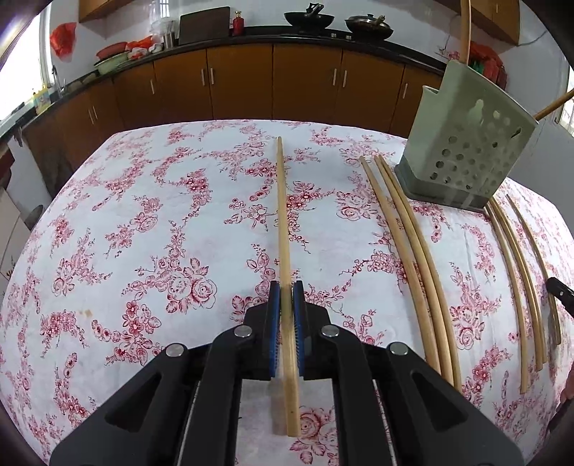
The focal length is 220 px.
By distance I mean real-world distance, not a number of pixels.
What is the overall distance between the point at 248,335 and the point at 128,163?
261 millimetres

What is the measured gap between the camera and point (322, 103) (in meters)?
1.116

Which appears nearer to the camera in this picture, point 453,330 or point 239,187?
point 453,330

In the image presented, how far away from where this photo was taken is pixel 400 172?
0.688 ft

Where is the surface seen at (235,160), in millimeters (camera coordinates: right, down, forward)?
(-51, -73, 211)

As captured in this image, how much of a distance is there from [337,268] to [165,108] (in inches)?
60.17

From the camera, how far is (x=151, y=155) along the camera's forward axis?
224 mm

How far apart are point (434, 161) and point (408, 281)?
0.364 feet

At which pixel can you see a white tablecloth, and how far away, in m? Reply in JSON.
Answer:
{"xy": [144, 200], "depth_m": 0.173}

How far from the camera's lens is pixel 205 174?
7.76 inches

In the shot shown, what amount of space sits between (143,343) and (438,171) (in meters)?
0.266

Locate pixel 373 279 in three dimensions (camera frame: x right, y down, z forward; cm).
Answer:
(5.7, 3.1, 13.6)

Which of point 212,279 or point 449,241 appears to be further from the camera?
point 449,241

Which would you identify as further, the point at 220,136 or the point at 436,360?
the point at 220,136

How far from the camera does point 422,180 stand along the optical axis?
0.177 m

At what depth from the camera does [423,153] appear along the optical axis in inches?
6.38

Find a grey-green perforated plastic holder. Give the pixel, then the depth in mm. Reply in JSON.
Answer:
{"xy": [463, 143], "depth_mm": 135}

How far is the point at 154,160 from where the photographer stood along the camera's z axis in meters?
0.215

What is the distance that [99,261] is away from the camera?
12.8 centimetres
